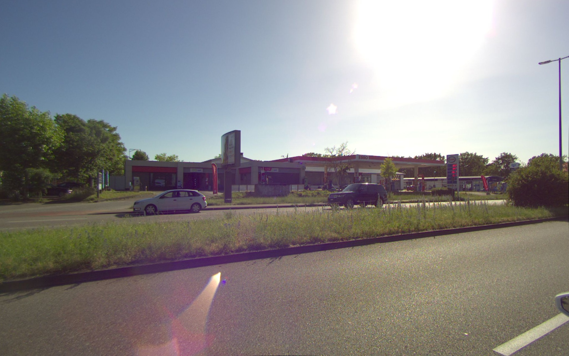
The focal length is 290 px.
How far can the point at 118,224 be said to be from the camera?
21.8 ft

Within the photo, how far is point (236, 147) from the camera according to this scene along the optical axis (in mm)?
23738

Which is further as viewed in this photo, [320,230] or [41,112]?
[41,112]

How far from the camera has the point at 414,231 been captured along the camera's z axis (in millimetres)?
8074

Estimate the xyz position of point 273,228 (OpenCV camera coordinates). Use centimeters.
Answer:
(-31, 106, 670)

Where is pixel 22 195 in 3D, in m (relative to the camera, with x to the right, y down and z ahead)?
(-21.96, 1.20, 24.31)

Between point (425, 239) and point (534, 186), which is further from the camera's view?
point (534, 186)

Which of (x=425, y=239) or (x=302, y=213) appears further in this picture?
(x=302, y=213)

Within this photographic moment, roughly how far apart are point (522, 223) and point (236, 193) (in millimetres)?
25418

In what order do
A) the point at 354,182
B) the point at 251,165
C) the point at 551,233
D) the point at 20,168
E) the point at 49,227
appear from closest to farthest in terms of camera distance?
the point at 49,227 → the point at 551,233 → the point at 20,168 → the point at 251,165 → the point at 354,182

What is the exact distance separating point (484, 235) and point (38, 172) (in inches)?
1159

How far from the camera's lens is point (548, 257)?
5718 mm

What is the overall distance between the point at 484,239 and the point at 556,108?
20.5 metres

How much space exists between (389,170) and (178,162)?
31279 millimetres

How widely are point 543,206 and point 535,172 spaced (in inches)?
110

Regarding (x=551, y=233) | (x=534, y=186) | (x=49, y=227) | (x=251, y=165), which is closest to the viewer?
(x=49, y=227)

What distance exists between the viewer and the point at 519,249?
644 centimetres

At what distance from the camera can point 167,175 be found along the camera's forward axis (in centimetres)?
4596

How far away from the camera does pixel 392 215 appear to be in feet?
30.3

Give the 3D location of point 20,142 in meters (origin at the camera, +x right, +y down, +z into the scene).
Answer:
(-20.91, -2.86, 22.90)

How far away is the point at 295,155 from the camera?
48938 mm

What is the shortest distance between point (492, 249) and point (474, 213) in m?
5.02

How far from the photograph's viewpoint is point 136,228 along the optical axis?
662 centimetres
